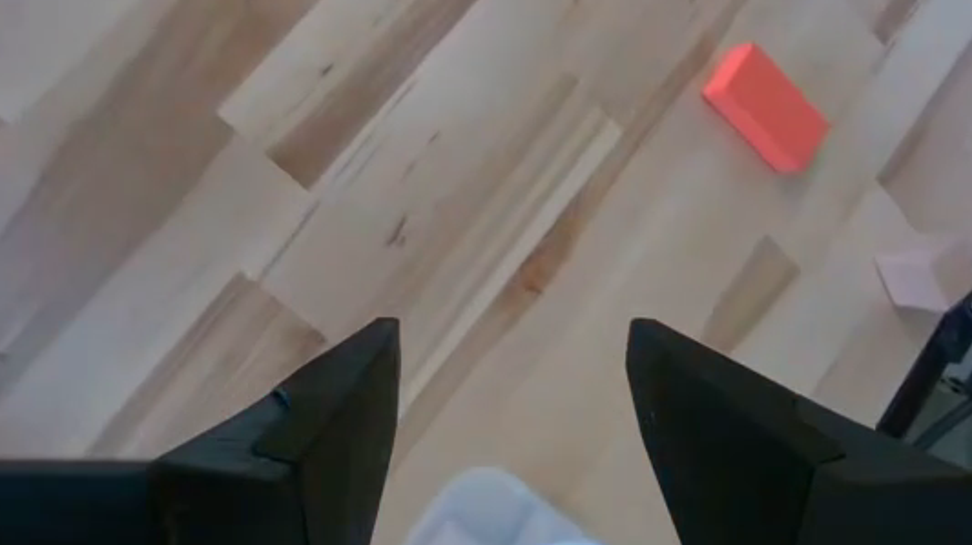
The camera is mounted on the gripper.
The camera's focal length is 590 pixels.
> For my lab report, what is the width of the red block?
1.3 in
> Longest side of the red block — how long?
2.5 in
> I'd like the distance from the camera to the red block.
10.9 in
